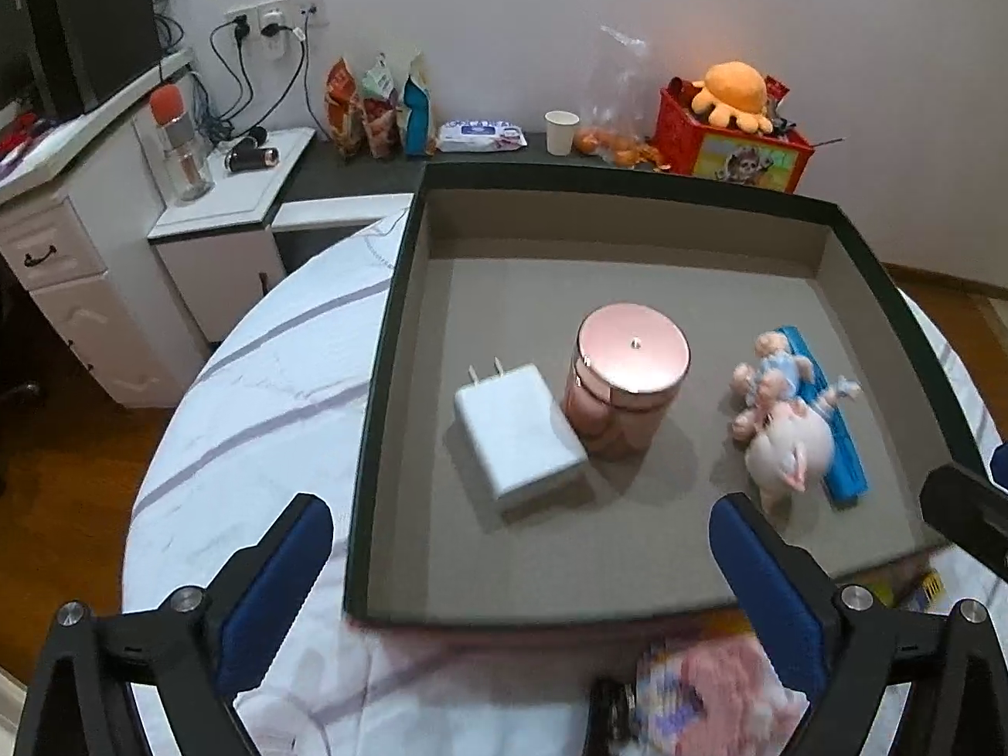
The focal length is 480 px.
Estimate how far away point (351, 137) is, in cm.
93.3
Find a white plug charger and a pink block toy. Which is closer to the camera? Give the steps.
White plug charger: pixel (517, 434), depth ≈ 18.8 cm
Pink block toy: pixel (714, 693), depth ≈ 11.6 cm
Compare the depths: 11.6 < 18.8
Closer: pink block toy
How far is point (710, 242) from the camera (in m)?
0.291
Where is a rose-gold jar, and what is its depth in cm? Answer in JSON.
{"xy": [625, 388], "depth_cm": 16.7}
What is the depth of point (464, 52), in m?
0.893
